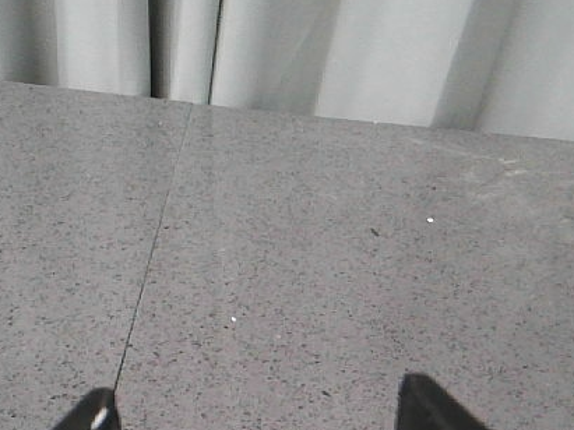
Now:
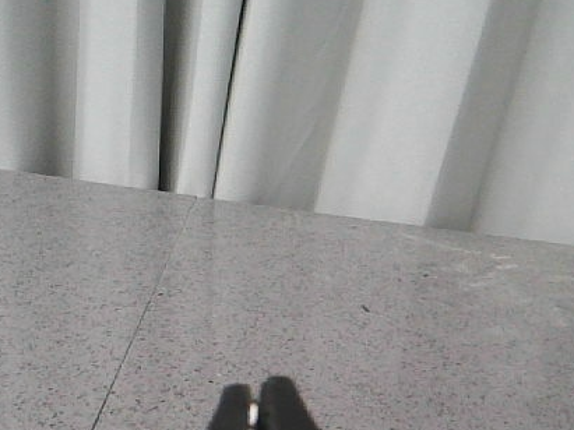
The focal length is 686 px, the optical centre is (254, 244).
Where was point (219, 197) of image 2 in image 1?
[217, 103]
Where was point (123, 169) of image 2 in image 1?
[113, 77]
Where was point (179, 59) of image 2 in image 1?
out of view
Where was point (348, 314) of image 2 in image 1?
[357, 240]
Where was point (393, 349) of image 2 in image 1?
[404, 278]
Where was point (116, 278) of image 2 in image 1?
[119, 211]
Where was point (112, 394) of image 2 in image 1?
[130, 347]
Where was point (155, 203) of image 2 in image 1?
[150, 113]
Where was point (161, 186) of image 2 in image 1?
[154, 93]
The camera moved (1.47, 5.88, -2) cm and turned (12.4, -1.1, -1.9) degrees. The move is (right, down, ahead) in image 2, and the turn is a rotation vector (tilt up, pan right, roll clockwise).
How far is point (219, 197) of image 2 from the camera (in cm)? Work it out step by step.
Match in image 1: (217, 103)
Lens distortion: small
Corrected for the turn = (217, 103) rotated by (-12.4, 1.1, 1.9) degrees = (233, 253)
Parallax in y = 253 - 197 = 56 px
Pixels from centre = 253 - 244 = 9 px
Depth = (focal length * move down - pixels from centre * move ahead) / parallax = (686 * 5.88 - 9 * (-2)) / 56 = (4033.68 - (-18)) / 56 = 4051.68 / 56 = 72.4 cm
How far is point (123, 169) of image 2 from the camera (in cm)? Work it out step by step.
Match in image 1: (113, 77)
Lens distortion: small
Corrected for the turn = (113, 77) rotated by (-12.4, 1.1, 1.9) degrees = (134, 225)
Parallax in y = 225 - 169 = 56 px
Pixels from centre = 225 - 244 = -19 px
Depth = (focal length * move down - pixels from centre * move ahead) / parallax = (686 * 5.88 - (-19) * (-2)) / 56 = (4033.68 - 38) / 56 = 3995.68 / 56 = 71.4 cm
